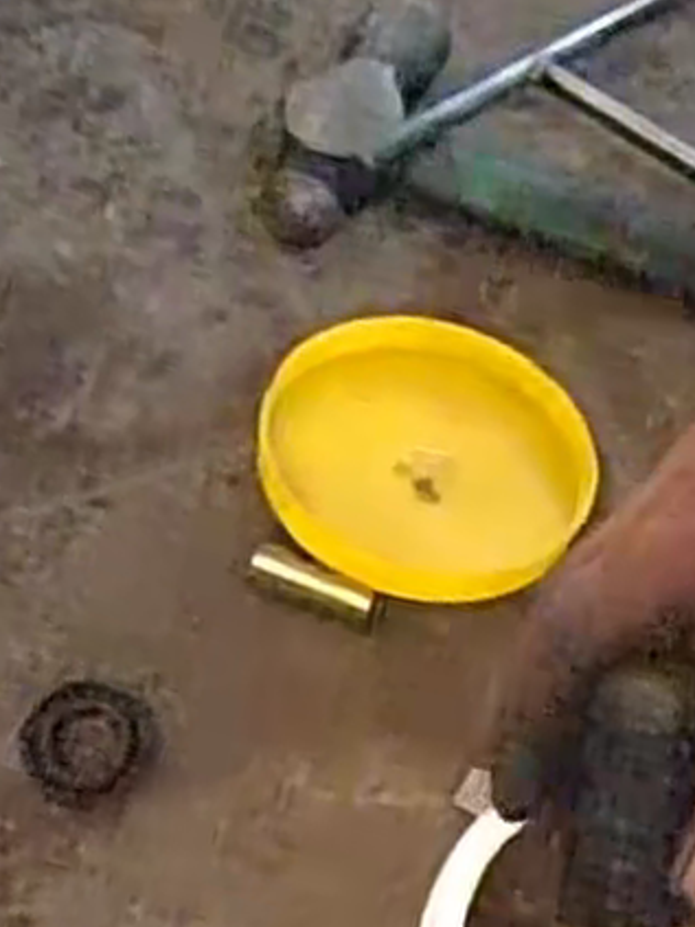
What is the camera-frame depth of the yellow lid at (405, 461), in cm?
53.3
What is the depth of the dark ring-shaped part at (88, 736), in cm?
48.0
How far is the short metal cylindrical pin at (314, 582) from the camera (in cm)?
50.8
